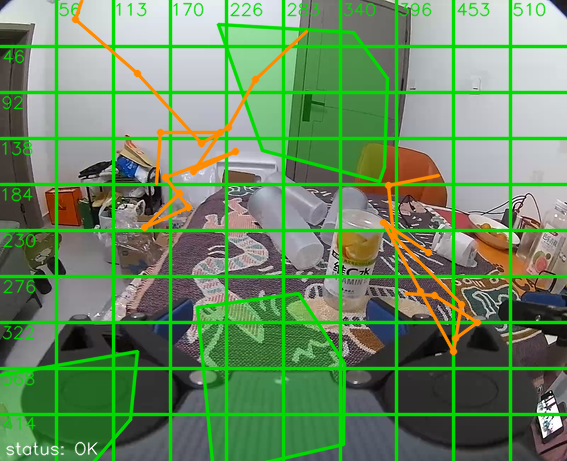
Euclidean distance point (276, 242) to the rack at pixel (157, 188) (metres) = 1.75
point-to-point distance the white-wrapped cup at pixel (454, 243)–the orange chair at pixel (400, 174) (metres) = 0.69
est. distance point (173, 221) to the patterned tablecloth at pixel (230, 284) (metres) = 1.48
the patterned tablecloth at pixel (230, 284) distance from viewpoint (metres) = 0.37
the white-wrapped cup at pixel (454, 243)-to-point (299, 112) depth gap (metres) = 1.29
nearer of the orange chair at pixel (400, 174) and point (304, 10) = orange chair at pixel (400, 174)
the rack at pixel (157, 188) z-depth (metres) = 1.88
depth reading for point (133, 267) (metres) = 1.27
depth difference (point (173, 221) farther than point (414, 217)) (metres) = 1.01
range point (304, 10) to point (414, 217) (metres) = 1.73
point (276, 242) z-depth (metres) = 0.46
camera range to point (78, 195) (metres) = 1.79
